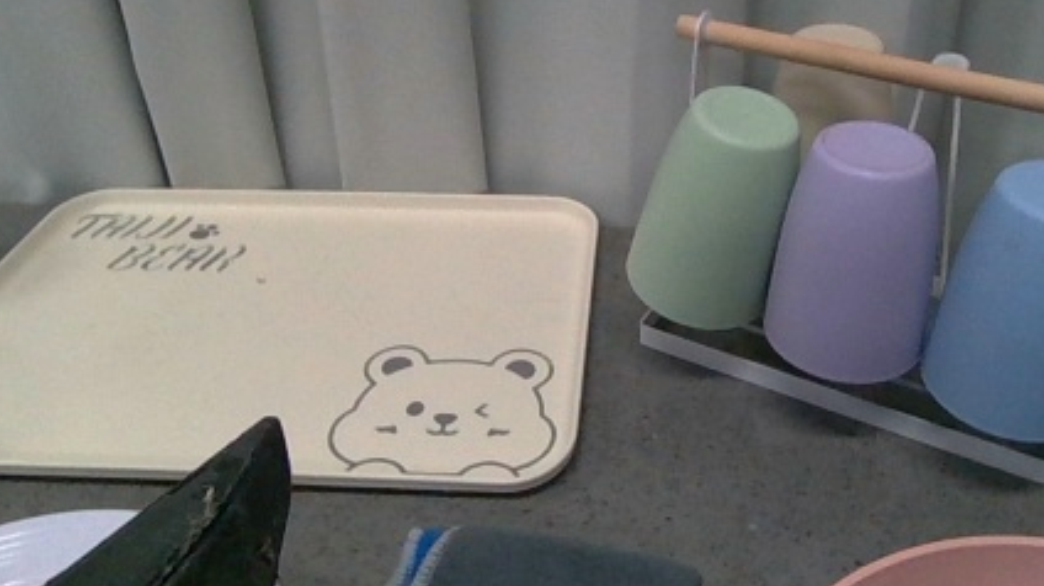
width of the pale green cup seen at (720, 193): 6.7 cm
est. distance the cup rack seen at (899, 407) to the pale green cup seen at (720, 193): 14.8 cm
